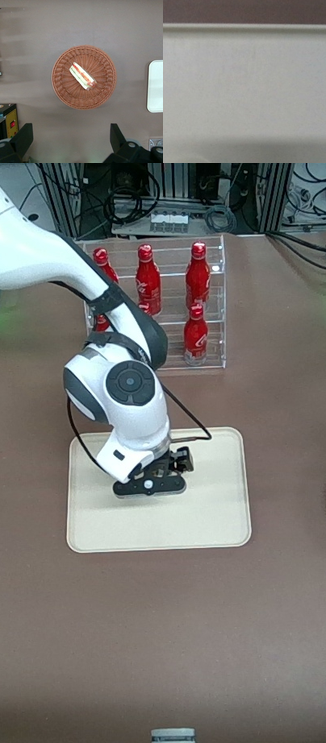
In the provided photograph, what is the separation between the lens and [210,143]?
227 millimetres

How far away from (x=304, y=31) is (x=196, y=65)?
0.314 feet

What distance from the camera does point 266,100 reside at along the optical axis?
0.767 feet

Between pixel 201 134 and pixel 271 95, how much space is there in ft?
0.225

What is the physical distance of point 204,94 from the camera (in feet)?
0.753

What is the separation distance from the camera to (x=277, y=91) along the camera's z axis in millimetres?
235

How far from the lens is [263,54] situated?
23.6cm

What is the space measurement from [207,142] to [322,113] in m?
0.102

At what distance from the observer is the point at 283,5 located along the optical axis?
242 millimetres

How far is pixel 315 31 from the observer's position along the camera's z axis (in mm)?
241

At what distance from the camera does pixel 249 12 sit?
239mm

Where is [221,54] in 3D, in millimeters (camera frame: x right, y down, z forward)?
(-20, -23, 233)

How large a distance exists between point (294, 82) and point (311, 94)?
18 mm

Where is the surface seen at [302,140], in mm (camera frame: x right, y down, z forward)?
(49, 51, 234)

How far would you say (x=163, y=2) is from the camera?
0.233 metres

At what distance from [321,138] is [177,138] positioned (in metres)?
0.125

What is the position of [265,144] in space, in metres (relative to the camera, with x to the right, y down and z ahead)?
(0.018, 0.055, 0.231)

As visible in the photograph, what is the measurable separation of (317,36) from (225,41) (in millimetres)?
78
